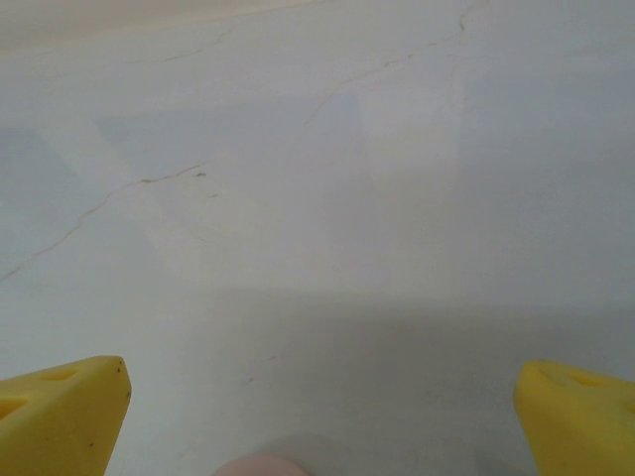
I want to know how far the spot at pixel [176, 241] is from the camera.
Around 22.2 cm

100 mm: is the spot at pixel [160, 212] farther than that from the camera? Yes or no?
Yes

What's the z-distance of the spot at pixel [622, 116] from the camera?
Around 20.3 cm

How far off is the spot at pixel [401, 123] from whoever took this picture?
Around 23.9 cm

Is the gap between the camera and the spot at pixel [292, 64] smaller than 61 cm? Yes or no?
Yes

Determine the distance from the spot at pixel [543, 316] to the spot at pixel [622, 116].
Around 13.0 cm

